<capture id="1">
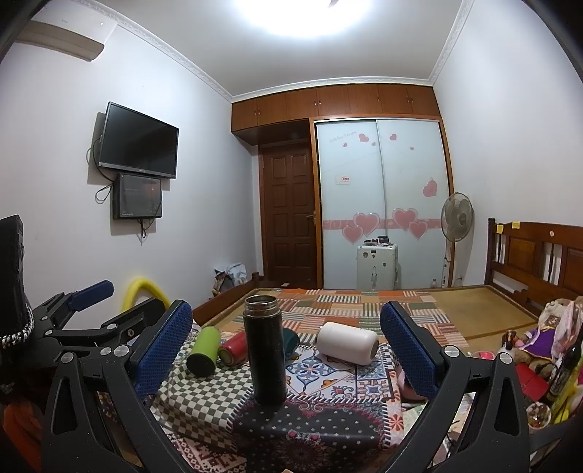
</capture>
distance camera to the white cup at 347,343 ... 44.6 cm
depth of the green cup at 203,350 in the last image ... 43.6 cm
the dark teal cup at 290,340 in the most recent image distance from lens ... 49.9 cm
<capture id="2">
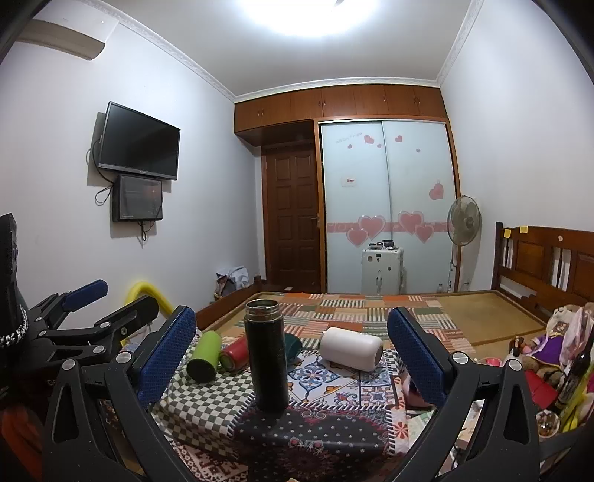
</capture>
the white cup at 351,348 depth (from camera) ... 44.5 cm
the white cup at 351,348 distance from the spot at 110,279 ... 139.1 cm
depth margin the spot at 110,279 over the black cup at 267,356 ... 75.5 cm
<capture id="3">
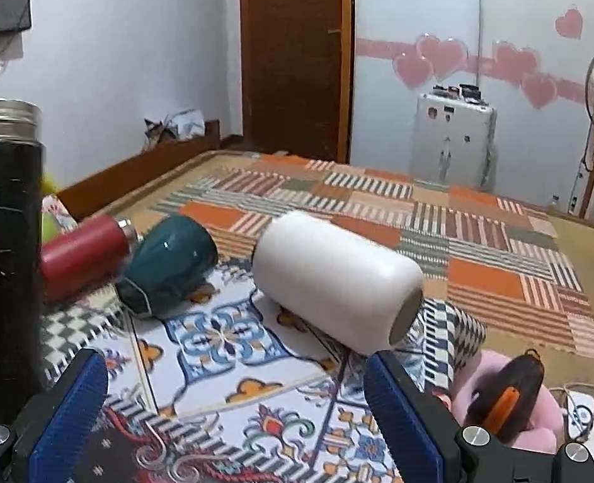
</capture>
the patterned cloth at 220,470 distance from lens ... 20.3 cm
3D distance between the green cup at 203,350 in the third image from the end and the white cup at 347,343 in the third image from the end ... 31.9 cm
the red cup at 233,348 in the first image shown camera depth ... 47.2 cm
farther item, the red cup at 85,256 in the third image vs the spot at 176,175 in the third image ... The spot at 176,175 in the third image
